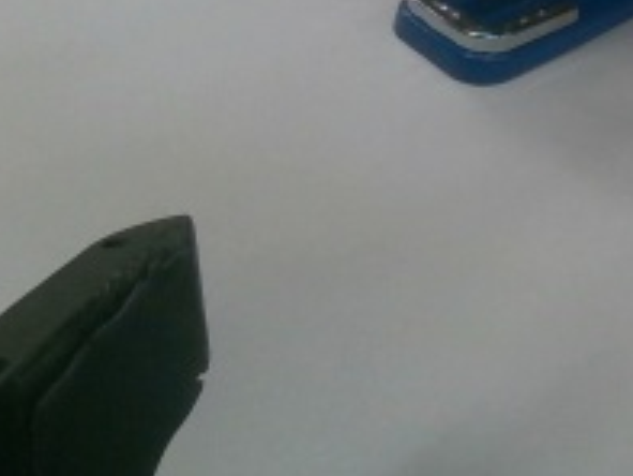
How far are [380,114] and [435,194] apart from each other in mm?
42

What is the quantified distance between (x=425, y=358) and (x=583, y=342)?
1.53 inches

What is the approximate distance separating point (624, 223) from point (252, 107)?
126mm

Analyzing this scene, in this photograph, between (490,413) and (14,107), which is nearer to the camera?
(490,413)

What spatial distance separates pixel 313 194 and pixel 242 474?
8.4 centimetres

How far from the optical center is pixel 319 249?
0.193m

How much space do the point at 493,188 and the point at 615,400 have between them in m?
0.074

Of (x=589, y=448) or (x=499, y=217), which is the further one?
(x=499, y=217)

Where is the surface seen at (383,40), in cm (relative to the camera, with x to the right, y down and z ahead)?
(2.6, -7.5, 26.0)

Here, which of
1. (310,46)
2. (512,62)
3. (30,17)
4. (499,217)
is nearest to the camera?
(499,217)

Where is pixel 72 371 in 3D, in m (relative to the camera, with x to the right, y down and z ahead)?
(-0.022, 0.012, 0.070)

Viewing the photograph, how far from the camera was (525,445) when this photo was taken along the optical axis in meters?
0.149

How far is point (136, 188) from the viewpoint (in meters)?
0.217

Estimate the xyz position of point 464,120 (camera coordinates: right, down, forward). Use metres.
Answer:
(0.049, -0.039, 0.225)

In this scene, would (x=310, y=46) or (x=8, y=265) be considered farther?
(x=310, y=46)

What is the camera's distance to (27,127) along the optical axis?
0.794 ft

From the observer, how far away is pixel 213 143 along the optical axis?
8.98 inches

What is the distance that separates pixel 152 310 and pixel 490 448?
94 mm

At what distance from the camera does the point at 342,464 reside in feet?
0.499

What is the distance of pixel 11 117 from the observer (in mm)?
246

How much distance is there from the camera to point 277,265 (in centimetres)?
19.1

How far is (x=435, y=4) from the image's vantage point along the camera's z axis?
0.786 feet

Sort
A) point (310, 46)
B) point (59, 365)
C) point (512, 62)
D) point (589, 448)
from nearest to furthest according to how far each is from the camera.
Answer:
point (59, 365) < point (589, 448) < point (512, 62) < point (310, 46)
